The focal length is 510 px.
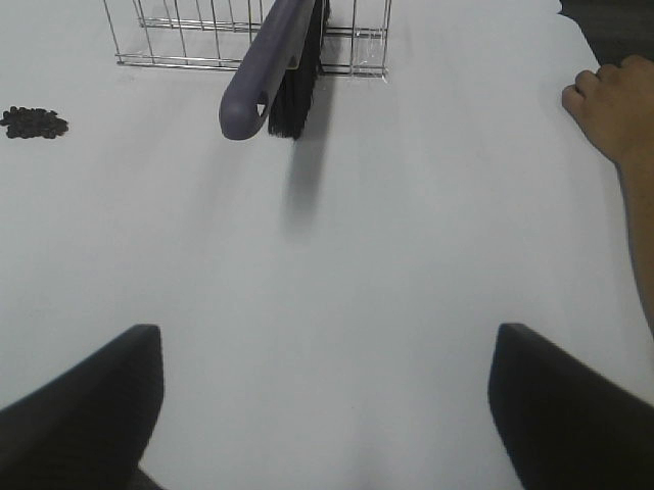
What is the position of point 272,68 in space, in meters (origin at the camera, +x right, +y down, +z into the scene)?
(-0.036, -0.105, 0.339)

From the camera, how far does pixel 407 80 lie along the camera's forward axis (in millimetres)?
574

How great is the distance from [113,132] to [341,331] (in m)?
0.302

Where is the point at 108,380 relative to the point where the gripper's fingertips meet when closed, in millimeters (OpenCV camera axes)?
(-39, -4, -29)

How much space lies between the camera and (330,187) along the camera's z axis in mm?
465

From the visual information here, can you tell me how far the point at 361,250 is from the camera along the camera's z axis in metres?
0.421

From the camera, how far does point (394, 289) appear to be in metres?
0.399

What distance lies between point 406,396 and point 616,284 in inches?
7.92

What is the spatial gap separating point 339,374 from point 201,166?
23.5 centimetres

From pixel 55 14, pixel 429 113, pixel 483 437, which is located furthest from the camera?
pixel 55 14

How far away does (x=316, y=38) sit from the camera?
542mm

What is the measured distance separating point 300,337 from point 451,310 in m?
0.116

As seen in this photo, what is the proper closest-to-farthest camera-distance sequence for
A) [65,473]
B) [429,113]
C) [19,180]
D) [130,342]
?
[65,473], [130,342], [19,180], [429,113]

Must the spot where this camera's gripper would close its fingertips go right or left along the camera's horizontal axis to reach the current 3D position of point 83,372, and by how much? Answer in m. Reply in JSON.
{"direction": "left", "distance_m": 0.043}

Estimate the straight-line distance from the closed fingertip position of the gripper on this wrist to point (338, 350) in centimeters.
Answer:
25.1

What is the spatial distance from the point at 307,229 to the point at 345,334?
102 millimetres

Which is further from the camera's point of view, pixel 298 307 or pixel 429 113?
pixel 429 113

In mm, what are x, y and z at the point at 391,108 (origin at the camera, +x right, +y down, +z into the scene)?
(68, -126, 541)

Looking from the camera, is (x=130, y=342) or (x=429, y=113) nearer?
(x=130, y=342)

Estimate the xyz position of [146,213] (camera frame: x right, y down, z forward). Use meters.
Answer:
(-0.153, -0.012, 0.436)

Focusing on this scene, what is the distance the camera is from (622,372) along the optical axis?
36.4 centimetres

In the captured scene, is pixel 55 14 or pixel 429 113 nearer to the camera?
pixel 429 113

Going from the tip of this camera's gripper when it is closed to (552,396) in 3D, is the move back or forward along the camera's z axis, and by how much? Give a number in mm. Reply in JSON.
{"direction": "back", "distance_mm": 27}

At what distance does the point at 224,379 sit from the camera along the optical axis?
0.348 meters

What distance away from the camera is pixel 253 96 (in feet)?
1.035

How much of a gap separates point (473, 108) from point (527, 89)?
7.6 cm

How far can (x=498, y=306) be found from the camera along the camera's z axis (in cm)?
39.3
